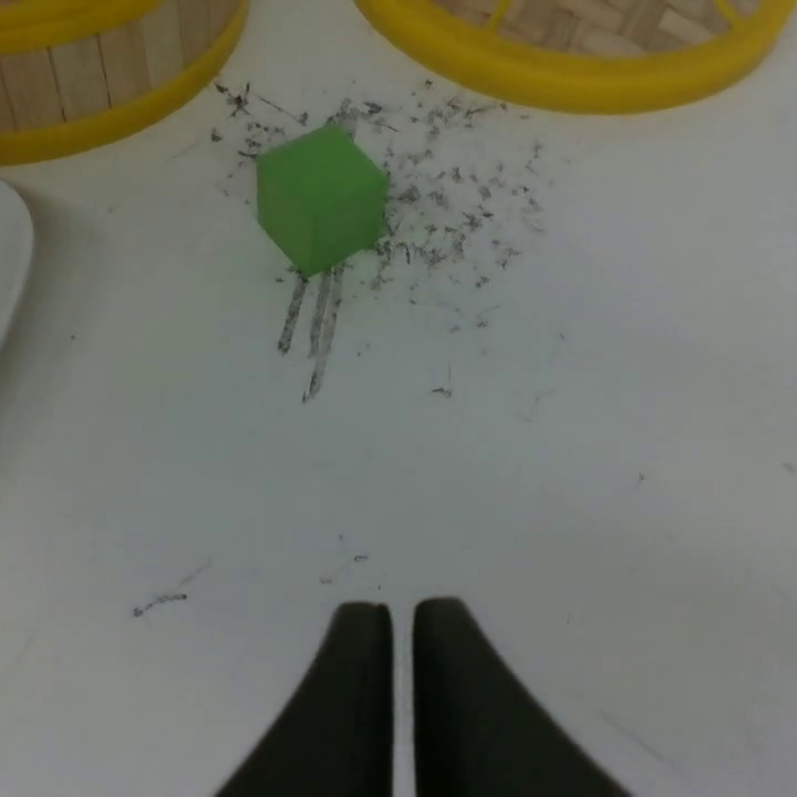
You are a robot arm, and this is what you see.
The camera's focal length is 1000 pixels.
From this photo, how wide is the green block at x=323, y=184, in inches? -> Roughly 1.9 inches
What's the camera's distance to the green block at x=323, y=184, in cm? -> Roughly 34.9 centimeters
